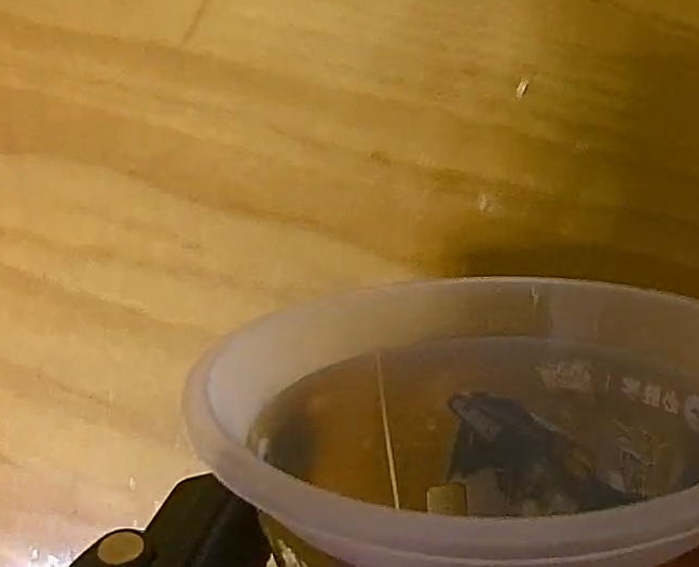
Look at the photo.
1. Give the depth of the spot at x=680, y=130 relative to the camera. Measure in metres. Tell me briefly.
Its depth is about 0.175m.
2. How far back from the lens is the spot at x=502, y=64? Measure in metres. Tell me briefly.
About 0.181m.
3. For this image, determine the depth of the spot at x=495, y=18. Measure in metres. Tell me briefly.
Roughly 0.184m.
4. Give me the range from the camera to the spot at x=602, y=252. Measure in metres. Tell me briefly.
It's roughly 0.169m from the lens.
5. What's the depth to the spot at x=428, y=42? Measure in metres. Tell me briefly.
Maybe 0.183m.
